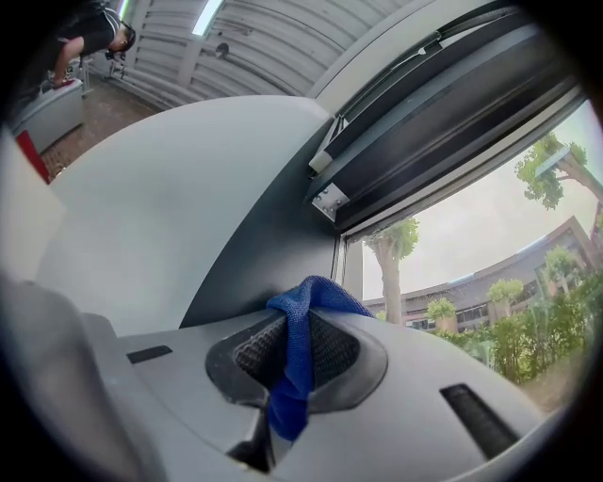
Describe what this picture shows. A fisheye view from a gripper shows it holding a blue cloth near a large window with trees and a building outside, while a person stands in the background indoors.
Camera-to-surface at column 230, row 170 range? Tell me briefly. Around 18.9cm.
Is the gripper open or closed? Partly closed, holding something
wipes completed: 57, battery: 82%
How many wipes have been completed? 57 wipes have been completed.
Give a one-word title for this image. Cloth
